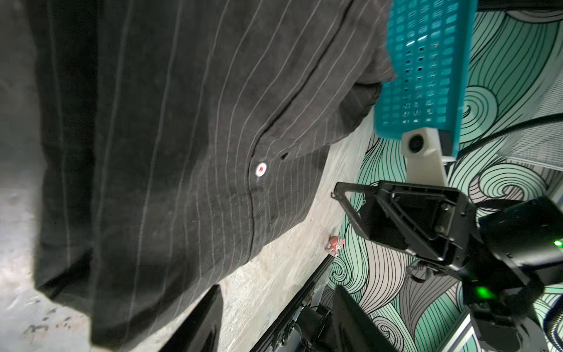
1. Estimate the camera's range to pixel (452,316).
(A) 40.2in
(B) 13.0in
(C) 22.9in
C
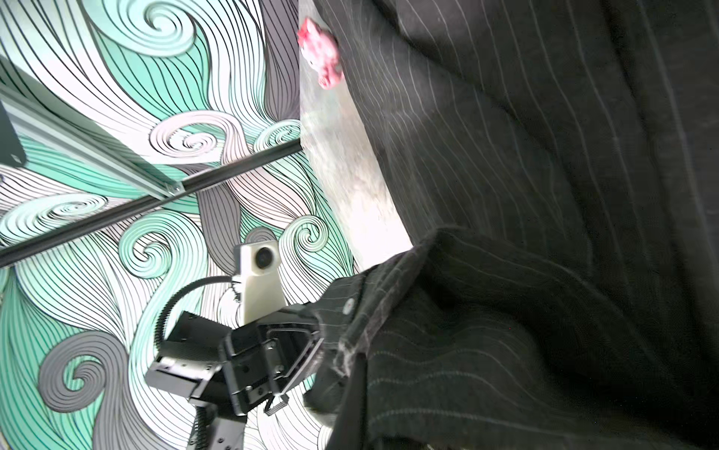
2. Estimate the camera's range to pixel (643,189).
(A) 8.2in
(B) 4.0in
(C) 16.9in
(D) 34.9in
B
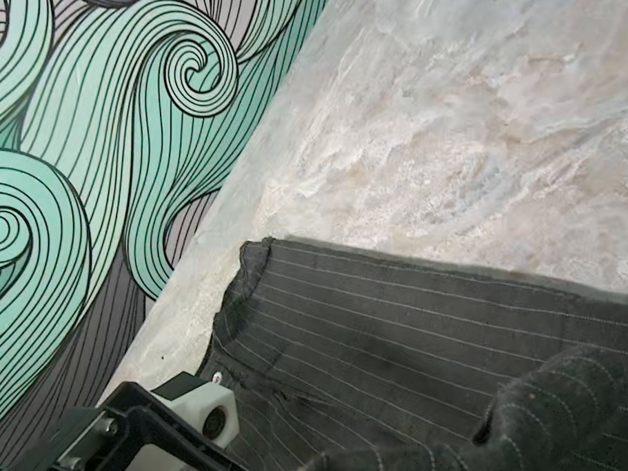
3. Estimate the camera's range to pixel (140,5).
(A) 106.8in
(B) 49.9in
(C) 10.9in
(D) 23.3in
D
